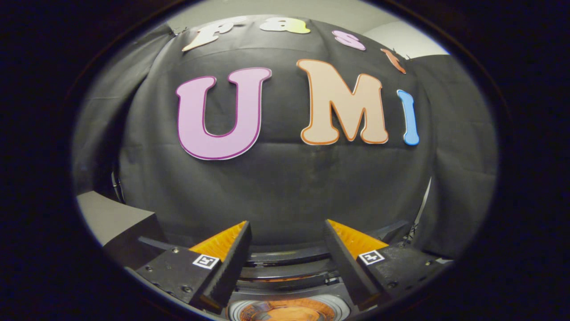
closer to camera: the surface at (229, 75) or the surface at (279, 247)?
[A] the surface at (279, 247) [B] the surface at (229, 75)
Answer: [B] the surface at (229, 75)
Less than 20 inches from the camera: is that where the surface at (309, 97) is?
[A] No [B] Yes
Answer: [B] Yes
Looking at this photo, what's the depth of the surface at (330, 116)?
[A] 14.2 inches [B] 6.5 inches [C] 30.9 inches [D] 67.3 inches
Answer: [A] 14.2 inches
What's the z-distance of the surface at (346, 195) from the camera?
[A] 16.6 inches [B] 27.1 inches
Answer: [A] 16.6 inches
